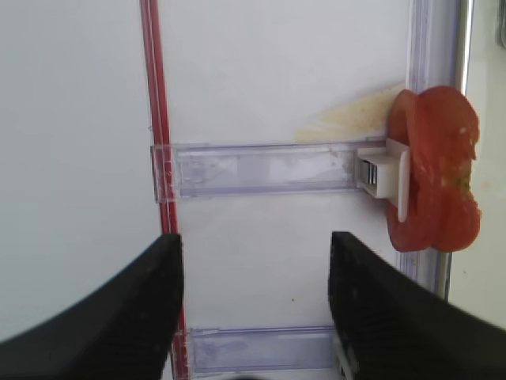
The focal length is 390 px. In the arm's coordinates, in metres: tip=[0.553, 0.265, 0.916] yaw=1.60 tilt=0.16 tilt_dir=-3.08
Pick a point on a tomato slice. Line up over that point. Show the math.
Tomato slice: pixel (409, 128)
Where the gripper would land: (254, 167)
Gap right in the picture ~ 0.083 m
Gap up in the picture ~ 0.031 m
Picture right, in the arm's axes = (cos(yaw), sin(yaw)) = (cos(1.60), sin(1.60)) = (-0.029, 1.000)
Picture up, in the arm's axes = (-sin(yaw), cos(yaw)) = (-1.000, -0.029)
Move = gap right * picture right + gap up * picture up = 0.083 * (-0.029, 1.000) + 0.031 * (-1.000, -0.029) = (-0.033, 0.082) m
Target = tip + move = (0.553, 0.265) + (-0.033, 0.082) = (0.520, 0.347) m
Distance to move = sqrt((-0.033)**2 + 0.082**2) = 0.088 m
Lined up to begin with (within 0.02 m)? 0.088 >= 0.02, so no
